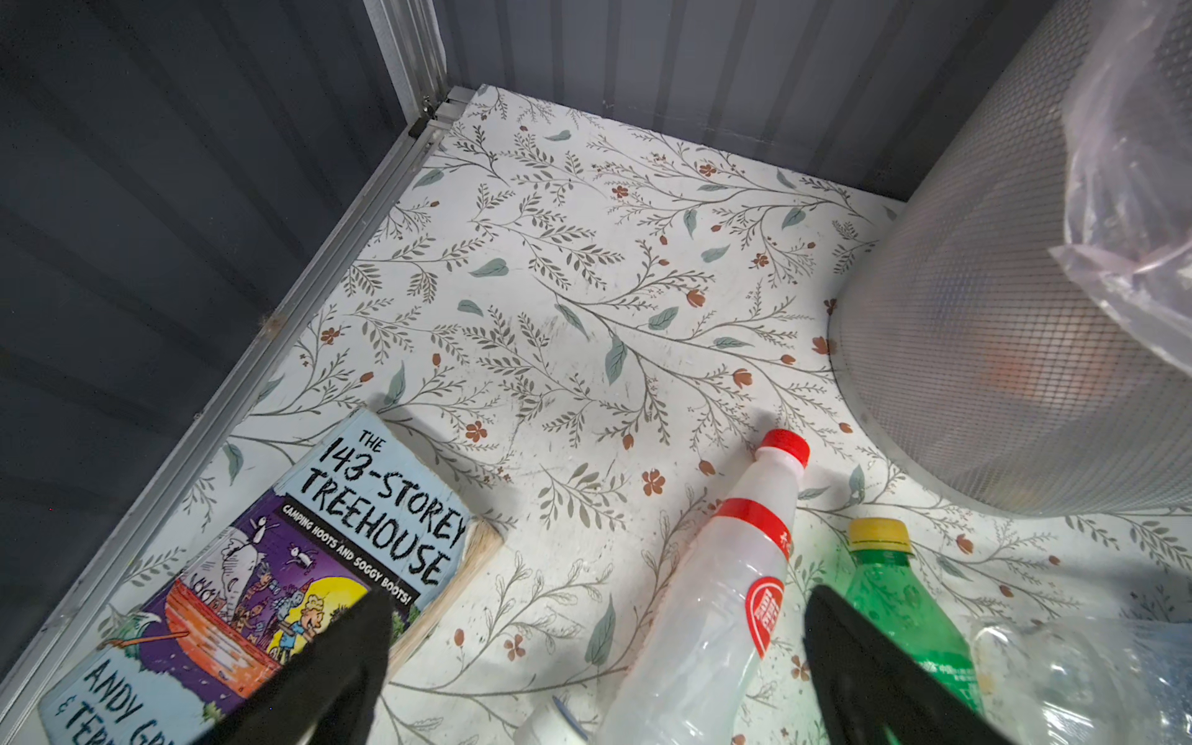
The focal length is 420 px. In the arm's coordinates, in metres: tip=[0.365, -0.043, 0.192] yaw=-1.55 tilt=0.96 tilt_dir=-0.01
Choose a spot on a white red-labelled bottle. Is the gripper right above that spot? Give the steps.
White red-labelled bottle: at (680, 694)
Spot straight below the gripper: (579, 612)
Gap right in the image ~ 0.047 m
Gap up in the image ~ -0.032 m
Image right, in the arm's axes = (cos(yaw), sin(yaw)) = (cos(-1.55), sin(-1.55)) = (0.021, -1.000)
Image up, in the arm's axes = (-sin(yaw), cos(yaw)) = (1.000, 0.021)
Move = gap right * image right + gap up * image up = 0.047 * (0.021, -1.000) + (-0.032) * (1.000, 0.021) = (-0.031, -0.048) m
Target = tip + move = (0.365, -0.043) + (-0.031, -0.048) = (0.334, -0.091) m
Length of the move = sqrt((-0.031)**2 + (-0.048)**2) = 0.057 m
Lined up (within 0.02 m)? 0.057 >= 0.02, so no
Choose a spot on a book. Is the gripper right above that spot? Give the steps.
Book: at (357, 523)
Spot straight below the gripper: (579, 612)
Gap right in the image ~ -0.129 m
Gap up in the image ~ 0.044 m
Image right, in the arm's axes = (cos(yaw), sin(yaw)) = (cos(-1.55), sin(-1.55)) = (0.021, -1.000)
Image up, in the arm's axes = (-sin(yaw), cos(yaw)) = (1.000, 0.021)
Move = gap right * image right + gap up * image up = -0.129 * (0.021, -1.000) + 0.044 * (1.000, 0.021) = (0.041, 0.130) m
Target = tip + move = (0.365, -0.043) + (0.041, 0.130) = (0.406, 0.087) m
Length of the move = sqrt(0.041**2 + 0.130**2) = 0.136 m
Lined up (within 0.02 m)? 0.136 >= 0.02, so no
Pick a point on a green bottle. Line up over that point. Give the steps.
Green bottle: at (888, 593)
Spot straight below the gripper: (579, 612)
Gap right in the image ~ 0.166 m
Gap up in the image ~ 0.008 m
Image right, in the arm's axes = (cos(yaw), sin(yaw)) = (cos(-1.55), sin(-1.55)) = (0.021, -1.000)
Image up, in the arm's axes = (-sin(yaw), cos(yaw)) = (1.000, 0.021)
Move = gap right * image right + gap up * image up = 0.166 * (0.021, -1.000) + 0.008 * (1.000, 0.021) = (0.011, -0.166) m
Target = tip + move = (0.365, -0.043) + (0.011, -0.166) = (0.376, -0.209) m
Length of the move = sqrt(0.011**2 + (-0.166)**2) = 0.166 m
Lined up to begin with (within 0.02 m)? 0.166 >= 0.02, so no
